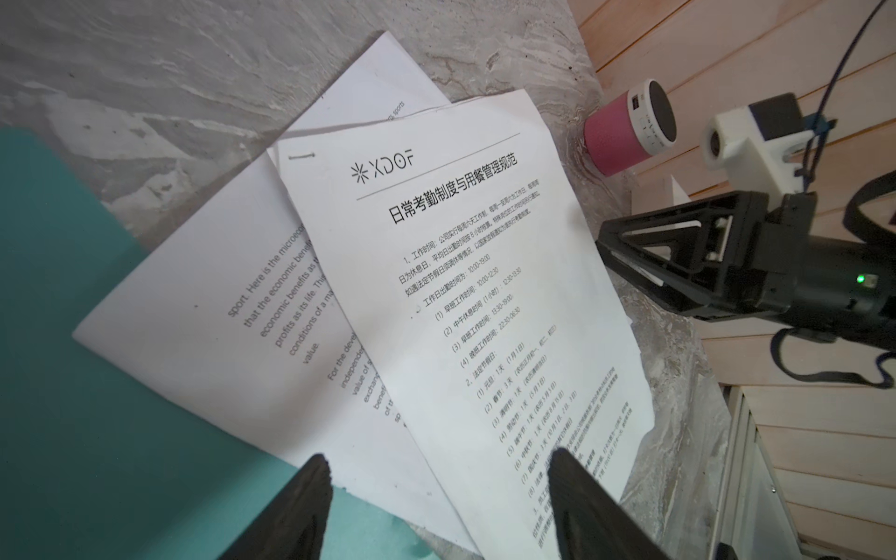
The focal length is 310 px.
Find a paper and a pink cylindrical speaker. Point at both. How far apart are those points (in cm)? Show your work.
Paper: pixel (434, 199), depth ≈ 18.7 cm
Pink cylindrical speaker: pixel (630, 131), depth ≈ 28.0 cm
Difference across the image ≈ 19.2 cm
Depth difference = 28.0 − 18.7 = 9.3 cm
Straight-line distance = √(difference across the image² + depth difference²) = √(19.2² + 9.3²) = 21.3 cm
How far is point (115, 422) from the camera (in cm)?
9.7
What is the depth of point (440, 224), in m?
0.187
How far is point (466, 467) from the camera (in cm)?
16.9
